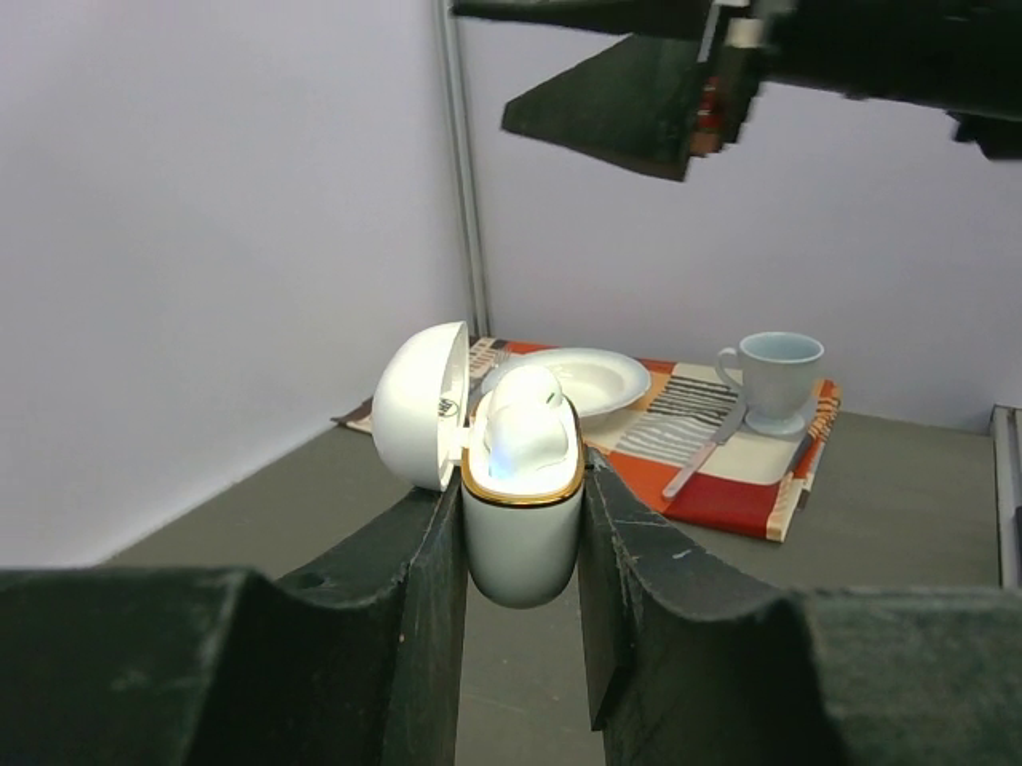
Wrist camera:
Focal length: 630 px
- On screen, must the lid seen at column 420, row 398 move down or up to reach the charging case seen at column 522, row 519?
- down
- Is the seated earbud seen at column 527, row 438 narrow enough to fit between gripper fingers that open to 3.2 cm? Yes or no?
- yes
